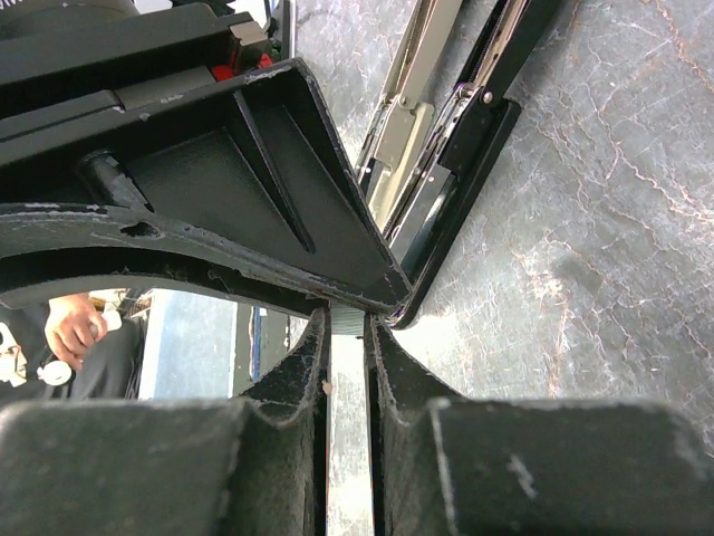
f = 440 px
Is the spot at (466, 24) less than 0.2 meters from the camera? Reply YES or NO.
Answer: NO
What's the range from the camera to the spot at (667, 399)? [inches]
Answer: Estimated at 6.2 inches.
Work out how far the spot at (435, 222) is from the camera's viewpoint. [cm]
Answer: The depth is 25.8 centimeters.
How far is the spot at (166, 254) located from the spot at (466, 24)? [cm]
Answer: Looks like 25.0 centimeters.
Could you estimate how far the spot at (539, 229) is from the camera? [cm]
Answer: Somewhere near 21.3 centimeters.
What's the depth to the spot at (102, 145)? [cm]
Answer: I'd estimate 9.9 centimeters.
